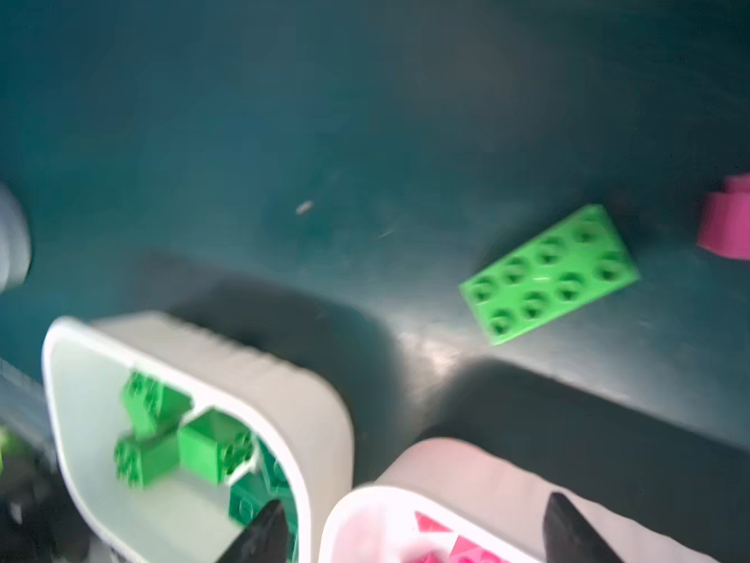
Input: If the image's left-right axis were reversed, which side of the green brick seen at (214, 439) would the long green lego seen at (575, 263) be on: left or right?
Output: Left.
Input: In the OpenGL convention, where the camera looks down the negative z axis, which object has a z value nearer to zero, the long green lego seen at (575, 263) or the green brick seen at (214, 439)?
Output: The long green lego.
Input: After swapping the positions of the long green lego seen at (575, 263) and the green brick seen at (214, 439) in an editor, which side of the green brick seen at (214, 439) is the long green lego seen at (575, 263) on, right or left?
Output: Left.
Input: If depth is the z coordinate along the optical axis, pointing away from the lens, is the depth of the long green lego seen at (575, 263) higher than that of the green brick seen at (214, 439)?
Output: No.
